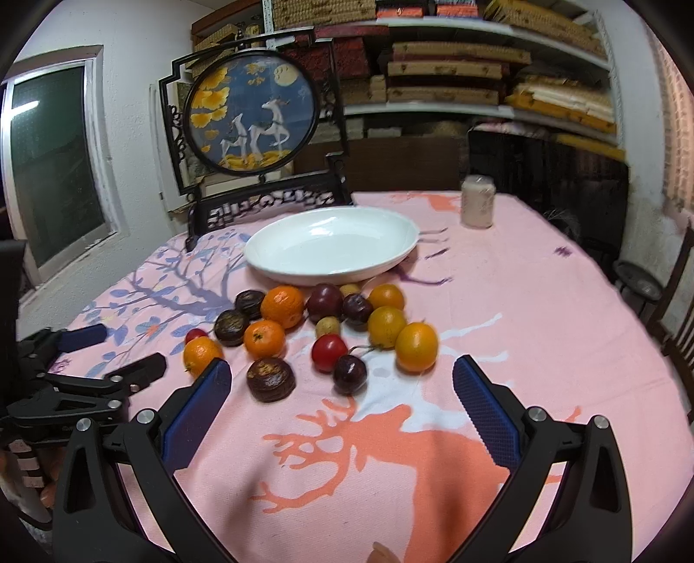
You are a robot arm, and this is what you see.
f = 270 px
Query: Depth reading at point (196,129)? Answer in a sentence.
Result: I'd estimate 0.448 metres.
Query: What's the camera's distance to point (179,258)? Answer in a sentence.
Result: It's 0.489 metres away.
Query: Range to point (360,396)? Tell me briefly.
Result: 0.190 metres or so.
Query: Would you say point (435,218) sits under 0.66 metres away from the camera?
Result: yes
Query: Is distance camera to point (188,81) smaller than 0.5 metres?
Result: no
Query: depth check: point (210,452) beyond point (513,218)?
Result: no
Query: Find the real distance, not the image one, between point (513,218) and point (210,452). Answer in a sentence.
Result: It comes to 0.618 metres.
